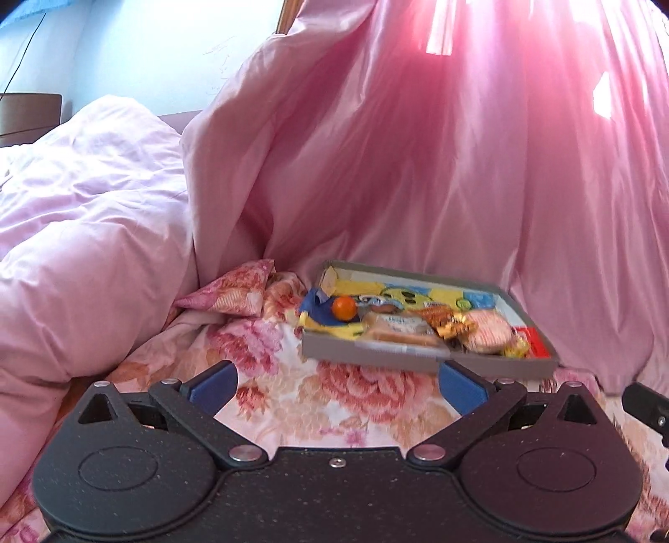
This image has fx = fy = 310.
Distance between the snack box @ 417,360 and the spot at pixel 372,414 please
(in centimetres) 8.6 centimetres
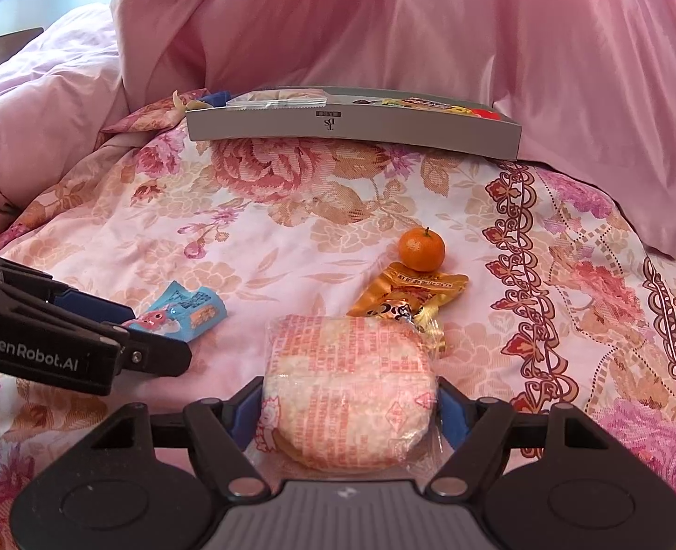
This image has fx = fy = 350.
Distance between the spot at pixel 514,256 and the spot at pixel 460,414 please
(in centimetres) 21.4 centimetres
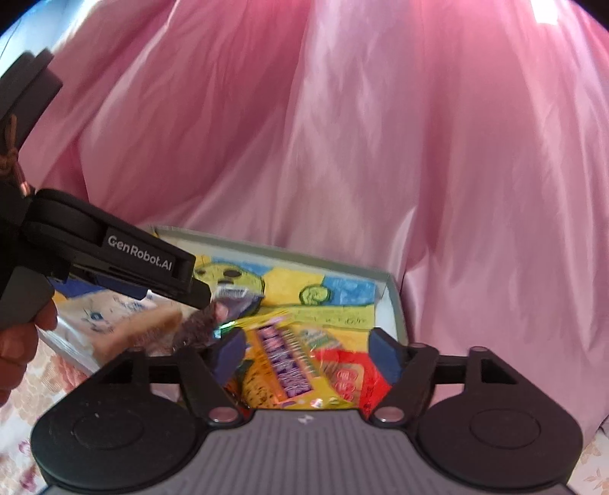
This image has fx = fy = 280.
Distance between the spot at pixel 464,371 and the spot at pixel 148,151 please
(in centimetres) 43.2 centimetres
